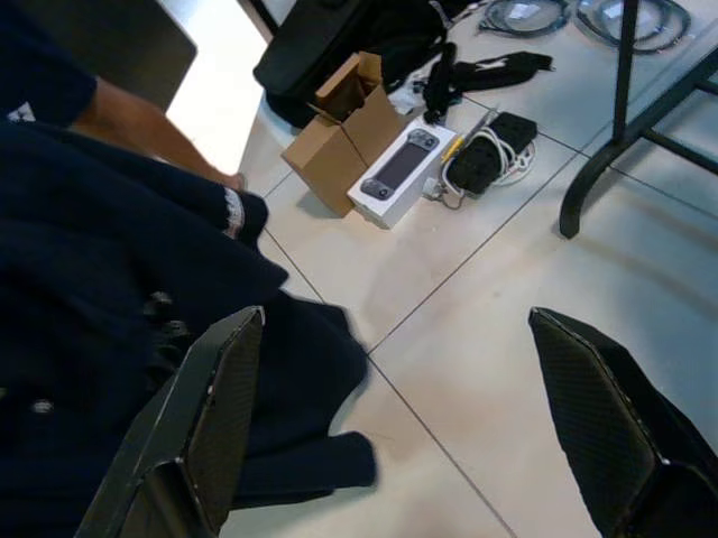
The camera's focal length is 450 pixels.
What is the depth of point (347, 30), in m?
1.027
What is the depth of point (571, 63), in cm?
95.9
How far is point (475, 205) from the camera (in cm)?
90.9
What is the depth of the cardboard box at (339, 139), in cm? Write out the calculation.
Real size ≈ 26.6 cm
Opposite edges: (309, 188), (381, 76)
Size in pixels = √((381 − 309)² + (188 − 76)²) = 133 px
Distance from the camera = focal length × real size / size in pixels = 450 × 26.6 / 133 = 90.0 cm
